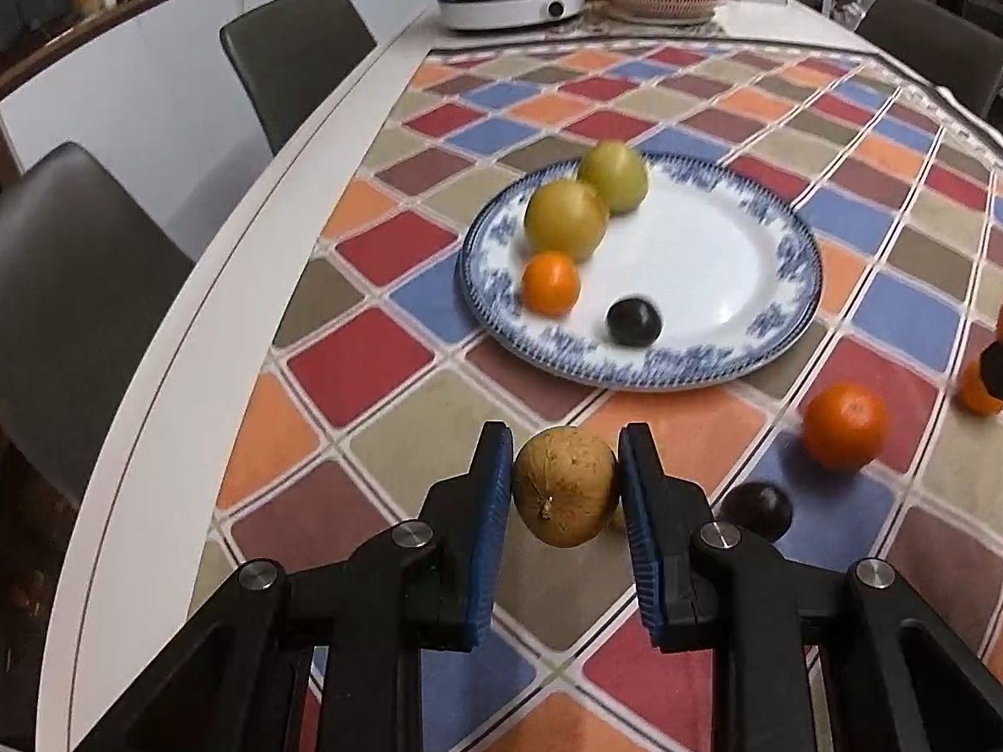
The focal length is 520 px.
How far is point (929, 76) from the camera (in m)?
0.630
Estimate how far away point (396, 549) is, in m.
0.070
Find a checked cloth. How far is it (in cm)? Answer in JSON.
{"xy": [867, 173], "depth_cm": 38.5}
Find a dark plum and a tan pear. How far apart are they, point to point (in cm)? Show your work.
Dark plum: at (632, 321), depth: about 24.7 cm
Tan pear: at (565, 487), depth: about 10.6 cm
Offset across the image: about 4.5 cm
Depth offset = 24.7 - 10.6 = 14.1 cm
Total distance = sqrt(offset across the image^2 + depth offset^2) = sqrt(4.5^2 + 14.1^2) = 14.8 cm
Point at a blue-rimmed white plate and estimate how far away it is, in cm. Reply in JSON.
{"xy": [740, 274], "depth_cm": 29.5}
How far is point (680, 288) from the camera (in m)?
0.289
